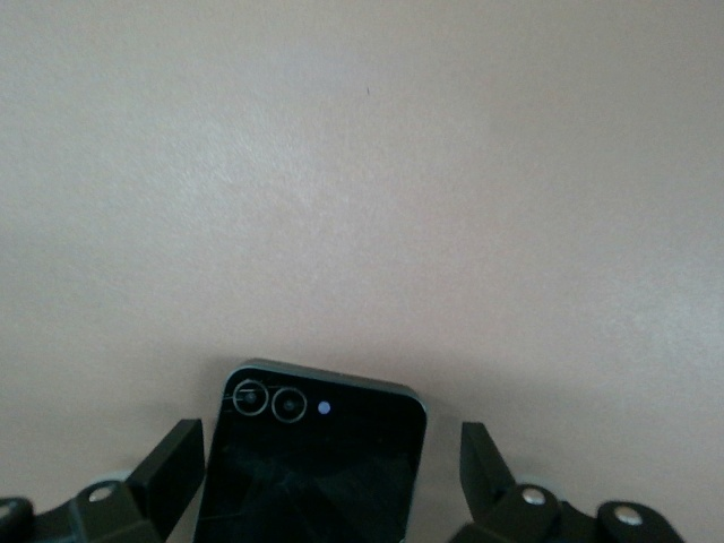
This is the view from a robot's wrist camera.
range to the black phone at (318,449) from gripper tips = 15 millimetres.
